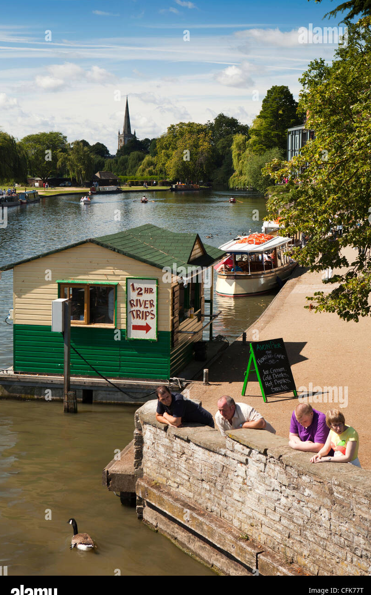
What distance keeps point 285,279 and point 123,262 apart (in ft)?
71.9

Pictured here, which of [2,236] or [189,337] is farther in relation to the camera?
[2,236]

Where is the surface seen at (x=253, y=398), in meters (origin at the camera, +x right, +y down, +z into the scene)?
(1.50, 2.22, 13.88)

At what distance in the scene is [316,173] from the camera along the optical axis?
13.5 m

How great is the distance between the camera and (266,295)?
108 ft

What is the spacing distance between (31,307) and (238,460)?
27.1 feet

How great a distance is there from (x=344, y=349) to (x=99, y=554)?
10.5m

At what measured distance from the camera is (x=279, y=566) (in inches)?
301

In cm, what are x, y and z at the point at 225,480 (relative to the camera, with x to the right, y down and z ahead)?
(54, 247, 850)

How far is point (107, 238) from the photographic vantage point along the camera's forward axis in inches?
589

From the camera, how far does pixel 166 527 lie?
9.65 m

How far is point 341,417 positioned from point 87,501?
211 inches

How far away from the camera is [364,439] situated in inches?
444

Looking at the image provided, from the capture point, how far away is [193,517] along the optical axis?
8963 millimetres

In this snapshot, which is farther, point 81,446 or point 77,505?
point 81,446

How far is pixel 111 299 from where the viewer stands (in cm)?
1460

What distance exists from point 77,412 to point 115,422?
1.03 m

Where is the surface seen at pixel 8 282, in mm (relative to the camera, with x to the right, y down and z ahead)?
(-9443, -826, 33649)

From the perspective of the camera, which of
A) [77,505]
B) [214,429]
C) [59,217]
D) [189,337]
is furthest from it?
[59,217]

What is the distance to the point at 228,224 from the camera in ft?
218

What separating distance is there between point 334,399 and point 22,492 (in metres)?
6.63
